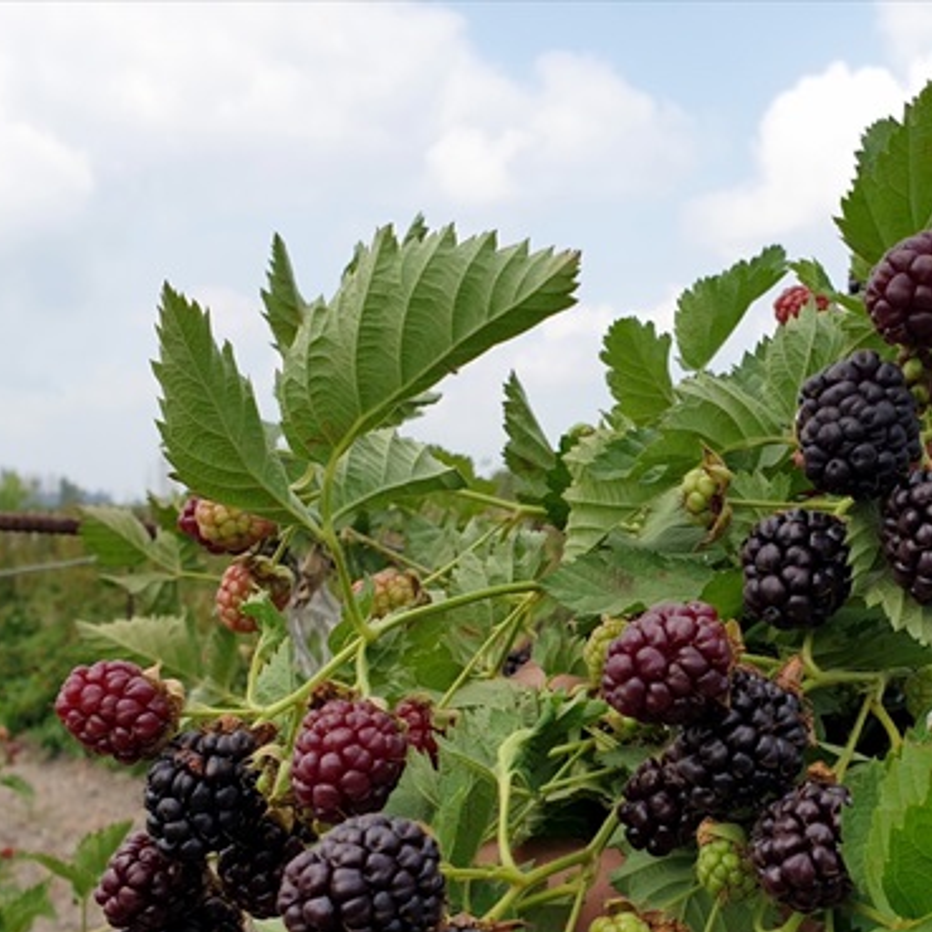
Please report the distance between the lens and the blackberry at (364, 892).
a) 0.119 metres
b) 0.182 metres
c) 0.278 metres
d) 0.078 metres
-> c)
